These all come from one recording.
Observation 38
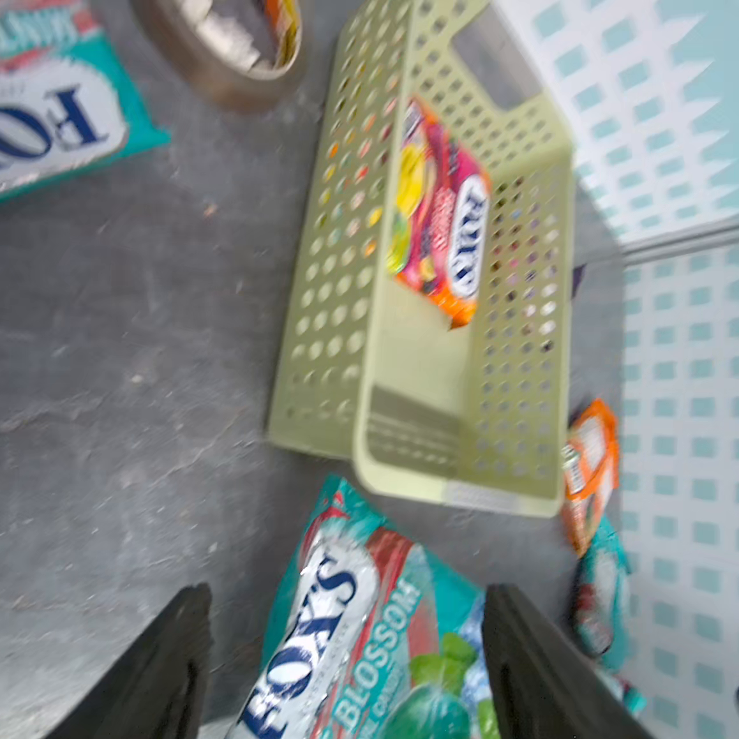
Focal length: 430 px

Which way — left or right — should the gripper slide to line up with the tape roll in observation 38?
Left
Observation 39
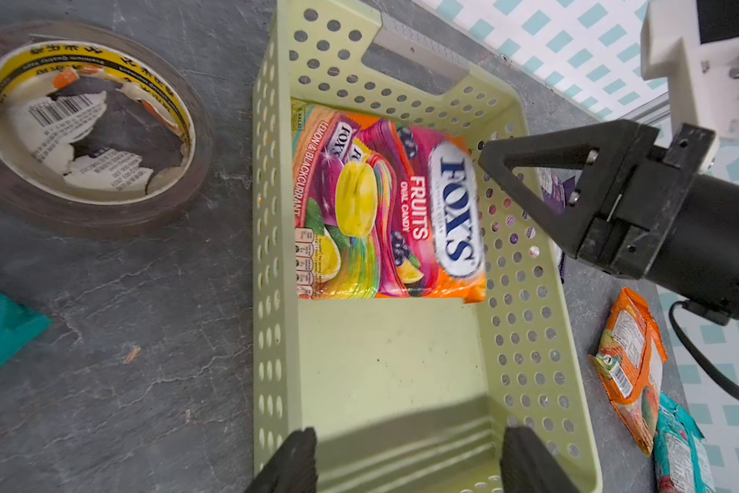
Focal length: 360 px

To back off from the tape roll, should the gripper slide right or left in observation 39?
Right
